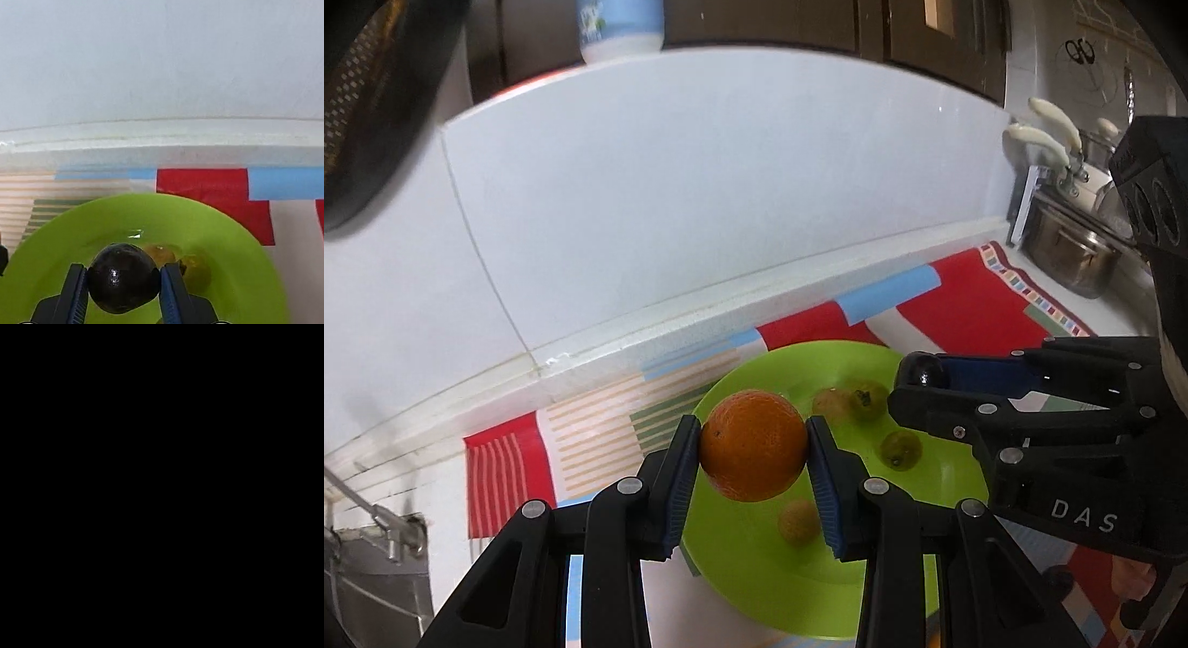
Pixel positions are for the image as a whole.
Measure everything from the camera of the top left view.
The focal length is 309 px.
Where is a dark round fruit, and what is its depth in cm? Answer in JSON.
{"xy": [122, 278], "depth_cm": 11.2}
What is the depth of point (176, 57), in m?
0.230
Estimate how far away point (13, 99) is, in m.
0.286
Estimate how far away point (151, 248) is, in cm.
21.8
